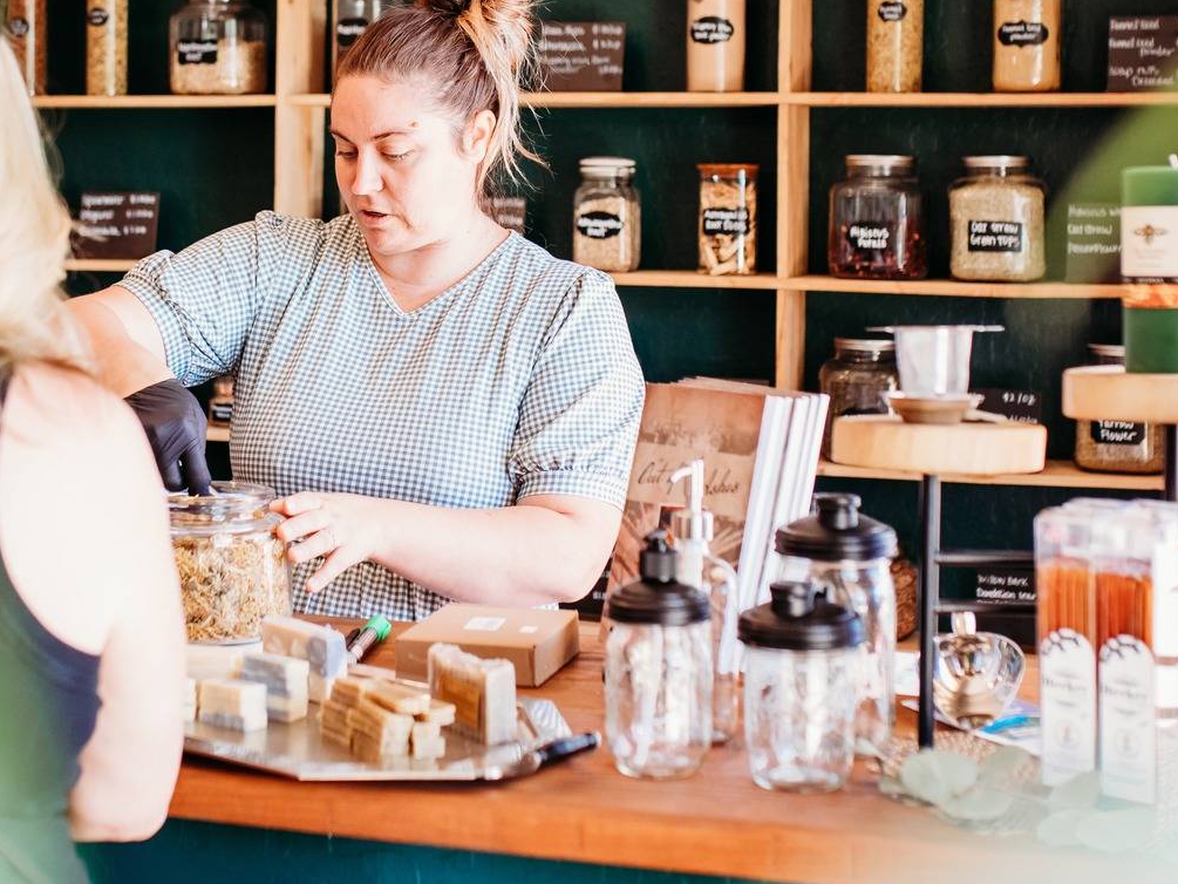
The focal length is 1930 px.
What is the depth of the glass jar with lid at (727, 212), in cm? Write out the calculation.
Endpoints: (727, 163), (727, 275)
Actual span: about 20.8 cm
Apparent span = 275 - 163 = 112 px
Depth = focal length * actual span / apparent span = 1930 * 20.8 / 112 = 358.4 cm
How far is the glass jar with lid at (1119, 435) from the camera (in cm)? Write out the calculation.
Endpoints: (1119, 344), (1119, 474)
Actual span: about 22.4 cm
Apparent span = 474 - 344 = 130 px
Depth = focal length * actual span / apparent span = 1930 * 22.4 / 130 = 332.6 cm
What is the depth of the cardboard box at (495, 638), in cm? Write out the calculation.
Endpoints: (390, 642), (577, 651)
Actual span: about 17.5 cm
Apparent span = sqrt((577 - 390)^2 + (651 - 642)^2) = 187 px
Depth = focal length * actual span / apparent span = 1930 * 17.5 / 187 = 180.6 cm
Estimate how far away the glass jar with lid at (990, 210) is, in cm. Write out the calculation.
Endpoints: (996, 154), (996, 281)
Actual span: about 22.9 cm
Apparent span = 281 - 154 = 127 px
Depth = focal length * actual span / apparent span = 1930 * 22.9 / 127 = 348.0 cm
